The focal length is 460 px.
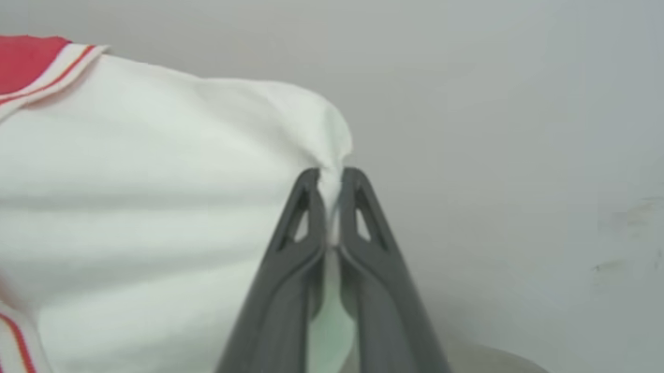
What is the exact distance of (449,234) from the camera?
570mm

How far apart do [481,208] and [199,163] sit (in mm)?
463

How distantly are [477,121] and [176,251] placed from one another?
1.313 feet

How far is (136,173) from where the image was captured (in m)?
0.14

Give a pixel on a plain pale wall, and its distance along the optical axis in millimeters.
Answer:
(571, 56), 431 millimeters

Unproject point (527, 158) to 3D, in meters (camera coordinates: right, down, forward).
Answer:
(0.215, -0.031, 0.502)

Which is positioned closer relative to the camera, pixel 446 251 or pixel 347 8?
pixel 347 8

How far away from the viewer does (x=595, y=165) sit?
505 millimetres

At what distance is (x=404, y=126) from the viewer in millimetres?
483

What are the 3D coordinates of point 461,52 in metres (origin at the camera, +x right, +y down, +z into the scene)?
(0.124, -0.129, 0.433)

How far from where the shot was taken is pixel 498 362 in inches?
20.23

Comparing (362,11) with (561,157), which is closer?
(362,11)

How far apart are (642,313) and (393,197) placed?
41.7cm

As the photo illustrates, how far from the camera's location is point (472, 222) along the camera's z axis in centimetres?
56.0

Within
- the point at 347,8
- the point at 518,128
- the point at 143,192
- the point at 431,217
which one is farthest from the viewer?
the point at 431,217

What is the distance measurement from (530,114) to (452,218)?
0.503 ft

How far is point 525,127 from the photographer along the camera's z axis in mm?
479

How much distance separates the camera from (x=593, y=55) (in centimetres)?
43.1
